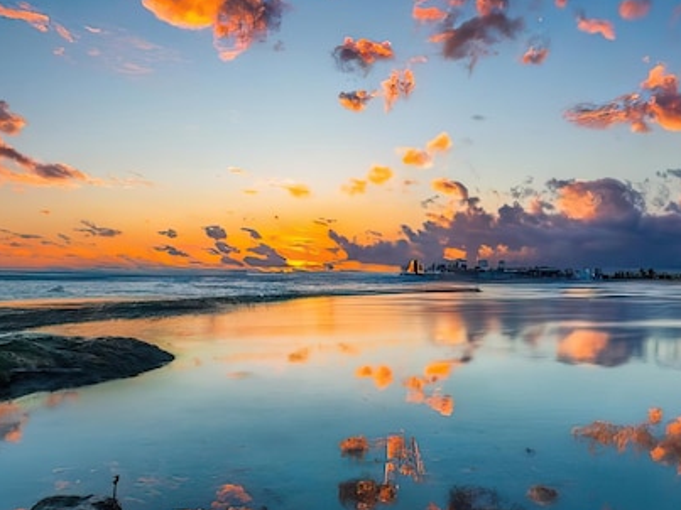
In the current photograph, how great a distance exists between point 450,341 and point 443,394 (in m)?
8.19

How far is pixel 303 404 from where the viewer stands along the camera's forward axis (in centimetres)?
945

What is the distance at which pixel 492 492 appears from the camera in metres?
5.61

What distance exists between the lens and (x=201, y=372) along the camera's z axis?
12629mm

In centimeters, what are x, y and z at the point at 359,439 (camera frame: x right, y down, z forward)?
(23, 236, 740)

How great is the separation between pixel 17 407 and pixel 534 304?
3730 centimetres

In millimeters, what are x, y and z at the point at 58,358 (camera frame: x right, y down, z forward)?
(-6071, 2250, 12377)

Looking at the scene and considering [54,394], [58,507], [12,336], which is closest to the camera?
[58,507]

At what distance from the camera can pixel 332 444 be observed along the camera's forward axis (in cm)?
721

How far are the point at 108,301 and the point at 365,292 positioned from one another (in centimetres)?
3216

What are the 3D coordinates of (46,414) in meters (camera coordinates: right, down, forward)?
(-4.54, 2.48, 8.86)

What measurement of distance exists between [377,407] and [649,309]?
107ft

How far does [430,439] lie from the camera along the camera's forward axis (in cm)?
740

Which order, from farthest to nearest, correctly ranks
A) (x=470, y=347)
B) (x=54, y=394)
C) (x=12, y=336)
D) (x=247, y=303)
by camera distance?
(x=247, y=303), (x=470, y=347), (x=12, y=336), (x=54, y=394)

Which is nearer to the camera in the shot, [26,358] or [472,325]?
[26,358]

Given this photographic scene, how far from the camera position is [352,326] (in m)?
23.8

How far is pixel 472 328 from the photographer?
2295 cm

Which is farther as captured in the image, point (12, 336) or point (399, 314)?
point (399, 314)

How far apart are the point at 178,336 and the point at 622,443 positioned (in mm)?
15018

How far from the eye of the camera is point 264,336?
19.7 m

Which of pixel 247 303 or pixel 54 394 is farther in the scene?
pixel 247 303

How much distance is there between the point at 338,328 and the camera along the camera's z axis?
23.1 m

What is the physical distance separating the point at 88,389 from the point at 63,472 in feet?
16.2
